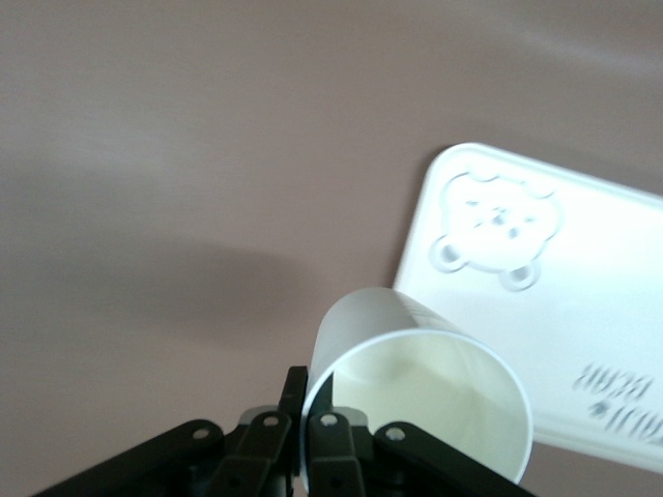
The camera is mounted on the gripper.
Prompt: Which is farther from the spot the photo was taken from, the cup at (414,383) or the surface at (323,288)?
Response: the surface at (323,288)

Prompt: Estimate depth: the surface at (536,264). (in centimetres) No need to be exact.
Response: approximately 33 cm

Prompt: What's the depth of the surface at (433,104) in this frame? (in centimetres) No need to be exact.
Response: approximately 32 cm

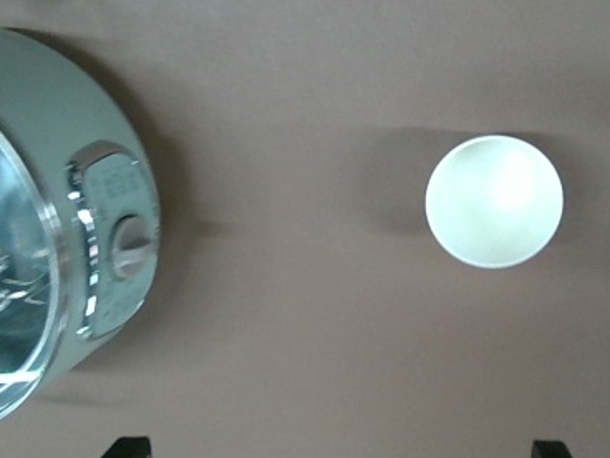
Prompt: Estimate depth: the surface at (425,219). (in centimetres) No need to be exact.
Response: approximately 45 cm

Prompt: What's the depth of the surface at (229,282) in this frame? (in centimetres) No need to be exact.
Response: approximately 50 cm

